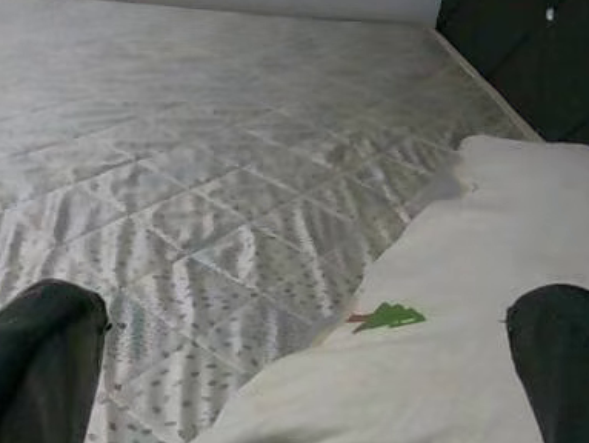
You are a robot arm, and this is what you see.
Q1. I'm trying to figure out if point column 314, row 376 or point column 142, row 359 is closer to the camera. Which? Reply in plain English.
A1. It's point column 314, row 376.

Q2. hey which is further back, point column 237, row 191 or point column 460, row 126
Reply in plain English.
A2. Point column 460, row 126 is further.

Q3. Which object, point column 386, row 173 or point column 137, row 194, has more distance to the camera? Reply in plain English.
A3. Point column 386, row 173, I'd say.

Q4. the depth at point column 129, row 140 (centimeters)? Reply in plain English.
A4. 85.0 centimeters.

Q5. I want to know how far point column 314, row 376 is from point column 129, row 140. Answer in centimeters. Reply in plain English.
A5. They're about 55.2 centimeters apart.

